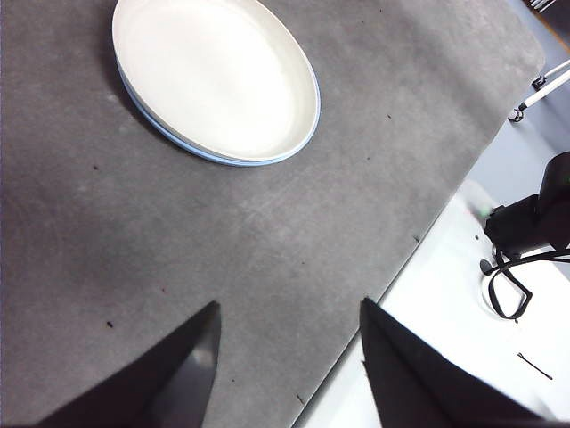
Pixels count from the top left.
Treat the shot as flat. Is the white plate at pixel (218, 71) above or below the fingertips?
Above.
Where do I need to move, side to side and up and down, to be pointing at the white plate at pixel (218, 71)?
Left by 7.5 cm, then up by 6.3 cm.
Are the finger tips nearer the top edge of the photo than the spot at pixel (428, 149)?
No.
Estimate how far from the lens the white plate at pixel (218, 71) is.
40.8 cm.
